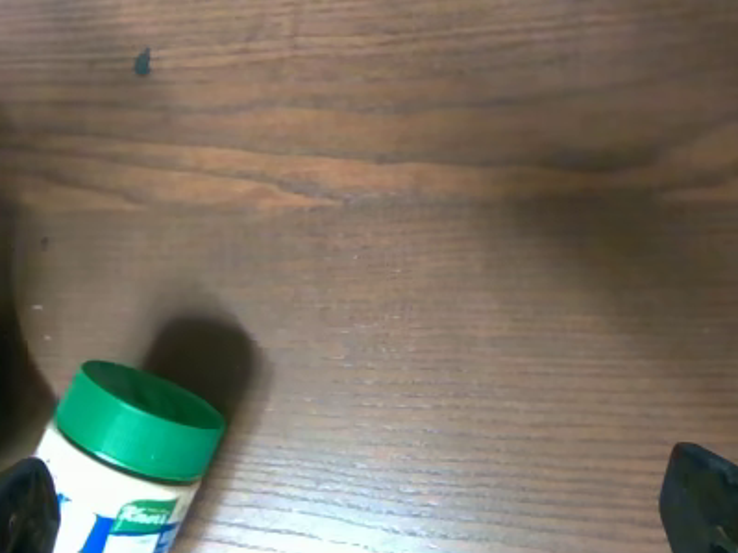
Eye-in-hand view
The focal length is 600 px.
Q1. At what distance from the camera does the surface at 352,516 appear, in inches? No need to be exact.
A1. about 10 in

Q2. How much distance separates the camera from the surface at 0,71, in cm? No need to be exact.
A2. about 34 cm

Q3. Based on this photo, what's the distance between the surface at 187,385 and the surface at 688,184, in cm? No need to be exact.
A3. about 25 cm

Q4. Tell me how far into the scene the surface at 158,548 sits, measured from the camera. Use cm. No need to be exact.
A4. about 24 cm

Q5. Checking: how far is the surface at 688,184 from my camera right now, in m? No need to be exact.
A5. about 0.26 m

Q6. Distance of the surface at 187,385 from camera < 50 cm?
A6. yep

